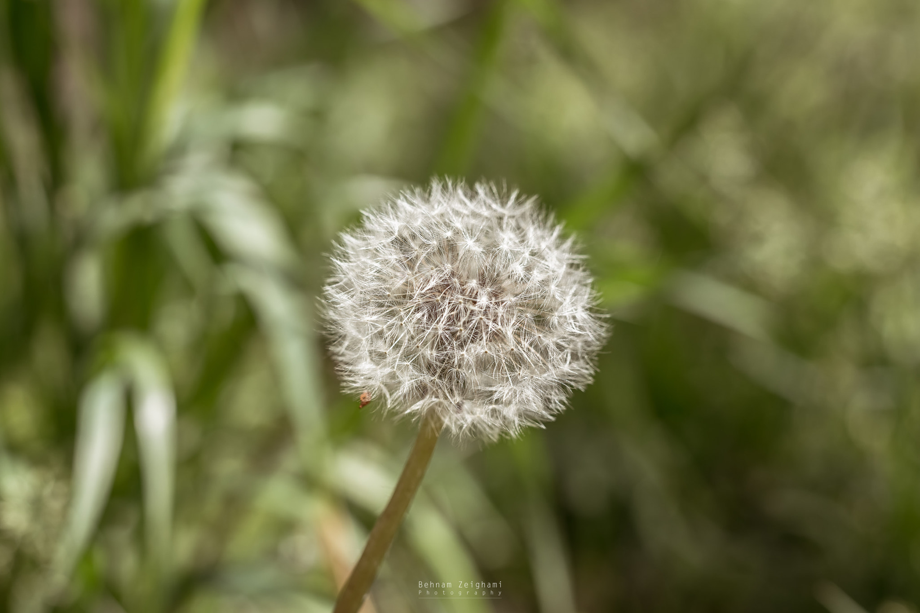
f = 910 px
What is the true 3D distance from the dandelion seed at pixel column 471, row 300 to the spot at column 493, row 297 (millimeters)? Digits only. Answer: 3
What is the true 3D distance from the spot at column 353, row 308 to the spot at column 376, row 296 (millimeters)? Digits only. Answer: 4
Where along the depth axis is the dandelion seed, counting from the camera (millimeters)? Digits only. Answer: 129
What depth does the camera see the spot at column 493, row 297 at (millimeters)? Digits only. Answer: 130
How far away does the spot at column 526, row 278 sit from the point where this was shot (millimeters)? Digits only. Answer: 134
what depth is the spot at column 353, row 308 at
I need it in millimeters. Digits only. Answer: 136
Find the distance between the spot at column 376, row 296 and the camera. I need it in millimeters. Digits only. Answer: 135
